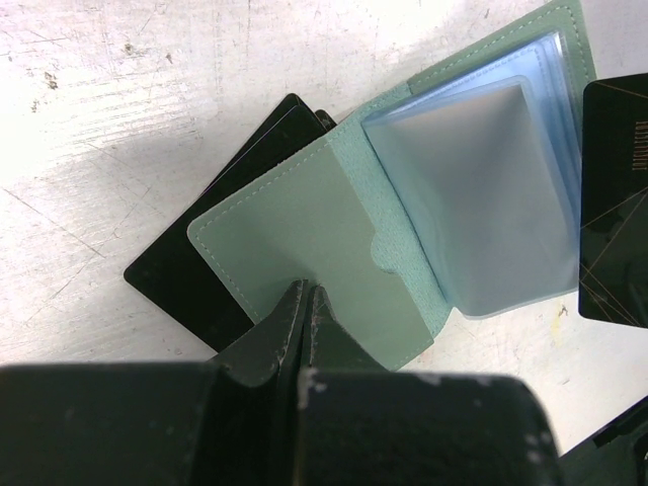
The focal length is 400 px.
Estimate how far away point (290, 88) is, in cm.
14.1
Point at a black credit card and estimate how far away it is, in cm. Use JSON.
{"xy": [613, 286], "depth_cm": 13.4}
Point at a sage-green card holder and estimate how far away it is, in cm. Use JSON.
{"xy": [322, 220], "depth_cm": 14.7}
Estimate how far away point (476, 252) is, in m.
0.15
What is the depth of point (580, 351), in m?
0.24
